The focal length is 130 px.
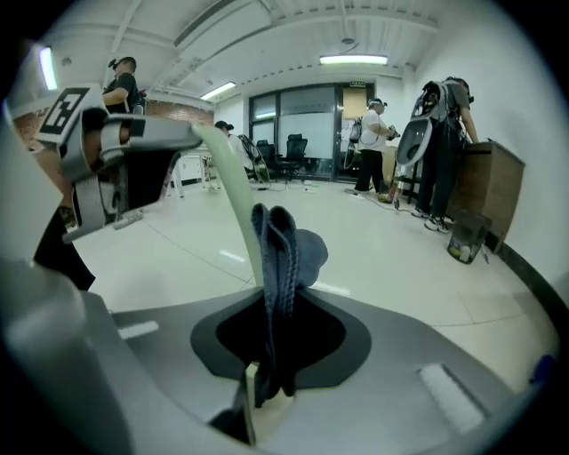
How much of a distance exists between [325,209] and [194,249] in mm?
975

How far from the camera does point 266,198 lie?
143.1 centimetres

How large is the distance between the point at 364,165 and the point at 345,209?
46.76 inches

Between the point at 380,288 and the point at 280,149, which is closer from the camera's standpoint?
the point at 380,288

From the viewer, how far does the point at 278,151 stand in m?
3.506

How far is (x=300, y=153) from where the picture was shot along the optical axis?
2630 millimetres

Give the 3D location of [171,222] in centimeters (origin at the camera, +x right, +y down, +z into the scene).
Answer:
(-85.9, -0.4, 83.4)

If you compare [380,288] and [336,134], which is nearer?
[380,288]

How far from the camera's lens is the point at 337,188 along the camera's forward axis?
219.9 cm

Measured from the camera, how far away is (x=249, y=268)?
457mm

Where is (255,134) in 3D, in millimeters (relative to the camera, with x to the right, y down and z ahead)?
(-877, -2618, 3507)

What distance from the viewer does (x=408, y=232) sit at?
0.713m

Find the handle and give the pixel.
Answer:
(235, 186)

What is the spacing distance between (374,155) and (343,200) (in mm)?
977

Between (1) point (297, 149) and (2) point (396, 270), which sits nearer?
(2) point (396, 270)

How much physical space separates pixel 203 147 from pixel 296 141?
1.866 metres

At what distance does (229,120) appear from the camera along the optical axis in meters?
3.330

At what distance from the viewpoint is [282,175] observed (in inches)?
131.87

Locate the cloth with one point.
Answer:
(279, 249)
